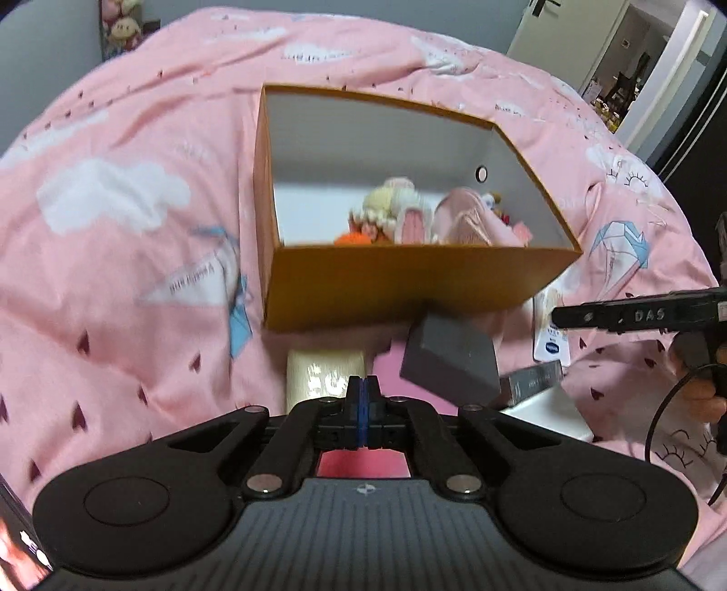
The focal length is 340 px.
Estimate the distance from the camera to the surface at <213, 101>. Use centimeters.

33.6

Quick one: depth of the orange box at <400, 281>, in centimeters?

25.1

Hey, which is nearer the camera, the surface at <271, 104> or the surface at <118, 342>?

surface at <118, 342>

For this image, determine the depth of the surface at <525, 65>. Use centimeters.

110.9

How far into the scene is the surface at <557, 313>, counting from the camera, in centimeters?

22.2

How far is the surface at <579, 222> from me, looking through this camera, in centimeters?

39.4

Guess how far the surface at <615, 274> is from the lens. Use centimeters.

34.6

